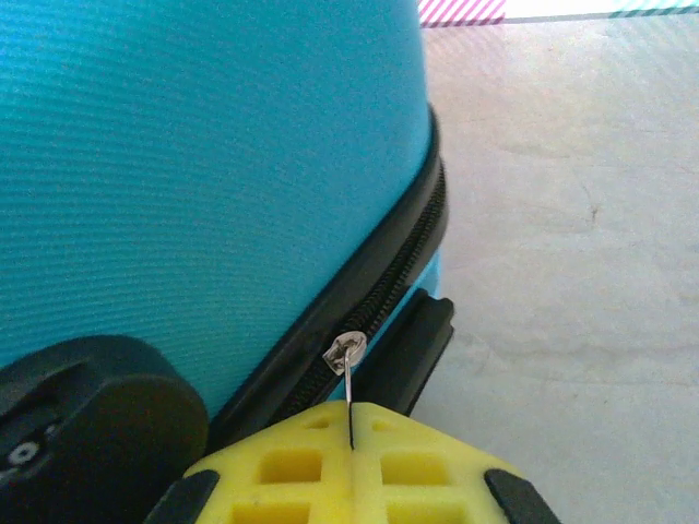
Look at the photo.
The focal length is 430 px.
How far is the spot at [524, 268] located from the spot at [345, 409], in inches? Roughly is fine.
7 in.
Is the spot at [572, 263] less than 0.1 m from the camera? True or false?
False.
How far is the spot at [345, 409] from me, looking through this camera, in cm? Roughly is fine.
9 cm.
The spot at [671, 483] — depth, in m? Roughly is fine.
0.16 m.
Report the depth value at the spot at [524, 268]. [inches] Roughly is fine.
9 in.
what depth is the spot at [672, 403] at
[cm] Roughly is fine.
18 cm.
